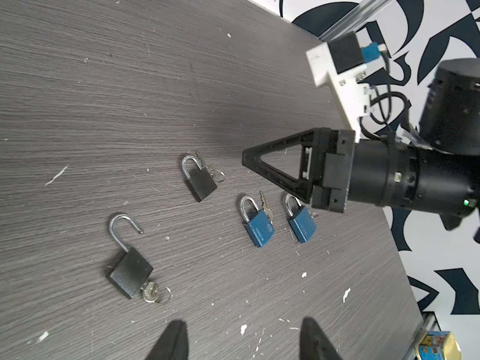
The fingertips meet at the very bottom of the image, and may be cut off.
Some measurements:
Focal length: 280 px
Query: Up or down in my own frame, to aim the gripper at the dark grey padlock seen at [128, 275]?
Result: down
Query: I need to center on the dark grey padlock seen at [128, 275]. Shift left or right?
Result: left
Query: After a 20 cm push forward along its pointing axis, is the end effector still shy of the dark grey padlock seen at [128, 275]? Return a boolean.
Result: false
